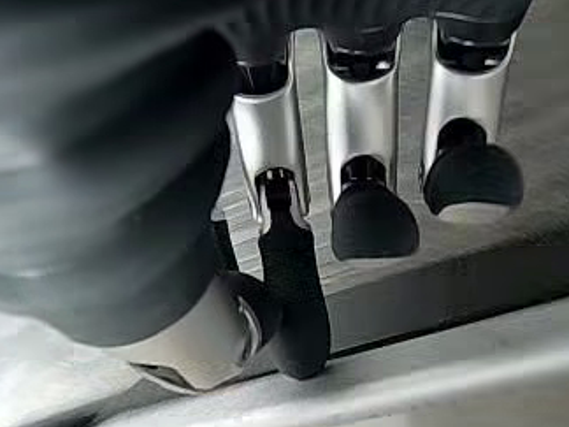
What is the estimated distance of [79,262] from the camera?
2.73 inches

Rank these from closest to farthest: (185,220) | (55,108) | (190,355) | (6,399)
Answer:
(55,108)
(185,220)
(190,355)
(6,399)

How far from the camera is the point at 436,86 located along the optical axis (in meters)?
0.130

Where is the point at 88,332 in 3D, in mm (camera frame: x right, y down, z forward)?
(-29, 18, 83)

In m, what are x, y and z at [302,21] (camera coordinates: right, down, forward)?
(0.003, -0.029, 0.087)

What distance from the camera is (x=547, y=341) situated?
0.110m

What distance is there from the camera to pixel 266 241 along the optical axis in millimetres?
145

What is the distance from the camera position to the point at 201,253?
8.4 centimetres

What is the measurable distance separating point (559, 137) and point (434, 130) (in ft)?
1.435

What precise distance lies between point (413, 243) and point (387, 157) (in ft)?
0.087

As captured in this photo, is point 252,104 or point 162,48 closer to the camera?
point 162,48

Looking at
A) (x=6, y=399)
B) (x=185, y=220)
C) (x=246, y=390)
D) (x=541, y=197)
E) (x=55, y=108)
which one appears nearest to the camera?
(x=55, y=108)

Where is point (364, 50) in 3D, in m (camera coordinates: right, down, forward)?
(0.019, -0.038, 0.130)

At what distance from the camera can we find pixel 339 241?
140 millimetres

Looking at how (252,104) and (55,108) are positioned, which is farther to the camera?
(252,104)

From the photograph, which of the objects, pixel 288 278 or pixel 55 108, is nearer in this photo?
pixel 55 108

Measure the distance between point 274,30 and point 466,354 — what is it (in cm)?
7.8

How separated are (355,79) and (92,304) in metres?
0.088

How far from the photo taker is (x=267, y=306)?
117 millimetres

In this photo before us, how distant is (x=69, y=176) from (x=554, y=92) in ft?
1.745

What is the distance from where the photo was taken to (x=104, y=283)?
7.4 cm

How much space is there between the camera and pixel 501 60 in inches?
4.94
